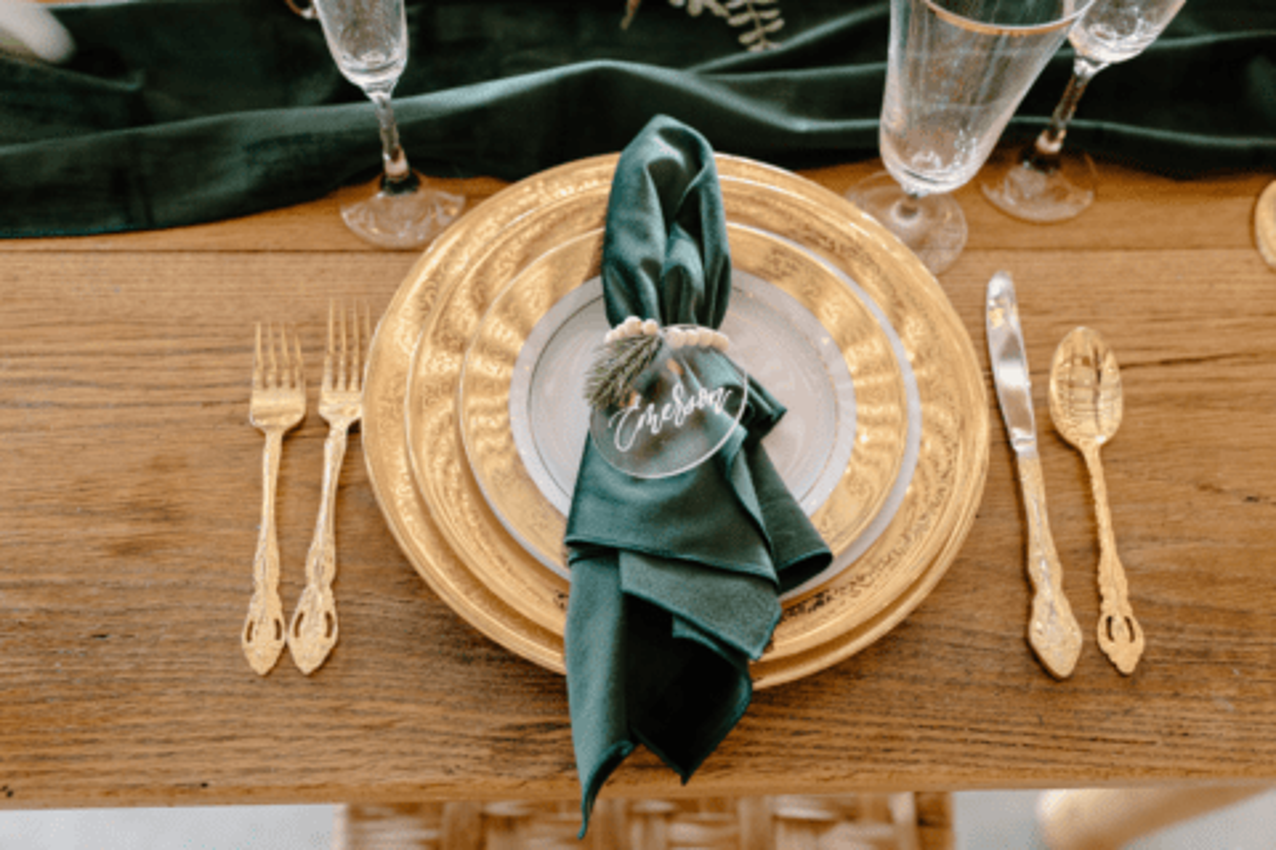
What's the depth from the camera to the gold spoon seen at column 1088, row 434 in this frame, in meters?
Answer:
roughly 0.565 m
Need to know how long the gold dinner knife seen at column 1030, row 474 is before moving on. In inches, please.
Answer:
roughly 8.6 in
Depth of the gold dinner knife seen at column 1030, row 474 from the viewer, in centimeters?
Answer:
roughly 54.3 cm
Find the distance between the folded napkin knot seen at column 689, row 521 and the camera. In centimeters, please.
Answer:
roughly 46.3 cm
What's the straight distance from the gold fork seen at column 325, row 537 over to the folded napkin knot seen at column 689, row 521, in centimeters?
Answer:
roughly 19.4 cm
